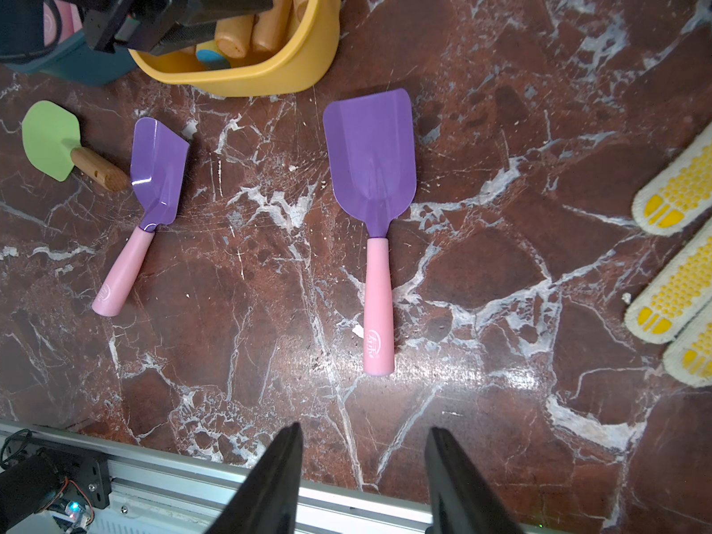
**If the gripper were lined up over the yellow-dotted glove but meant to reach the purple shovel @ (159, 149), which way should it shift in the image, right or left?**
left

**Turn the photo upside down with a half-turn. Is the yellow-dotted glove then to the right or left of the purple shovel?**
left

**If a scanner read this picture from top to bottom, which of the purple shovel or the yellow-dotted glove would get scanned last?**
the yellow-dotted glove

